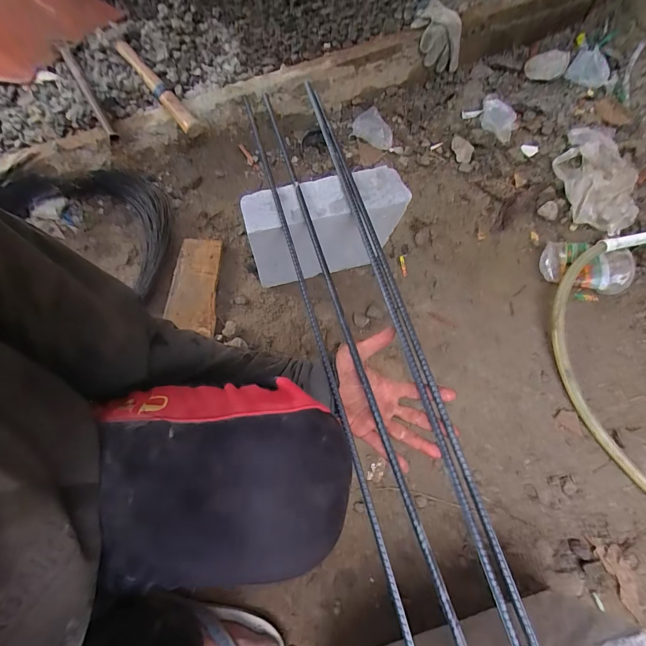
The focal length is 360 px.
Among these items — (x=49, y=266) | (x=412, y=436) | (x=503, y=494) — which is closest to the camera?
(x=49, y=266)

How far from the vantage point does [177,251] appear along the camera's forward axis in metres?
0.746

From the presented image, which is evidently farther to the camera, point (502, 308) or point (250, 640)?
point (502, 308)

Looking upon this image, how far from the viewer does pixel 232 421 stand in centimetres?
23.6

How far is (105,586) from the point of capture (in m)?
0.312

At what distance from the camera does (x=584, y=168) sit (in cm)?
84.0

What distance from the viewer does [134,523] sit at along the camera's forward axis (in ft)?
0.786

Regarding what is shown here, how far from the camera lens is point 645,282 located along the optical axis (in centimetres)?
76.0

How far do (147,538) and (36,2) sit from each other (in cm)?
128.1

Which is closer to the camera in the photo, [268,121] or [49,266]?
[49,266]

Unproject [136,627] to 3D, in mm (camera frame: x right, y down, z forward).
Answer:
(-165, 270, 316)

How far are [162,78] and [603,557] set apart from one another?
1.249m

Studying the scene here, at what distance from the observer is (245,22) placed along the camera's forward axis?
2.950 feet

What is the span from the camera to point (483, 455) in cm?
62.9

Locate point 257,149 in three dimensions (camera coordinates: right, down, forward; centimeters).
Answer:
(-15.0, -39.5, 81.2)

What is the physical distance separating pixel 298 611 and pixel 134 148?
934 millimetres

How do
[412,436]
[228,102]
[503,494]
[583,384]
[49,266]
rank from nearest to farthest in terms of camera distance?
[49,266]
[412,436]
[503,494]
[583,384]
[228,102]

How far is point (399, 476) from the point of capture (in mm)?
401

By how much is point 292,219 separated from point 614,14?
1.252 m

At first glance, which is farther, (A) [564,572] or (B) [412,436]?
(A) [564,572]

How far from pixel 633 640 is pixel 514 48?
1.239 metres

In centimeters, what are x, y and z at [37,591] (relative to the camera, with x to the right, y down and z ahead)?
(-17.4, 16.4, 21.8)

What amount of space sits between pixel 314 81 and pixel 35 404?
0.852 m
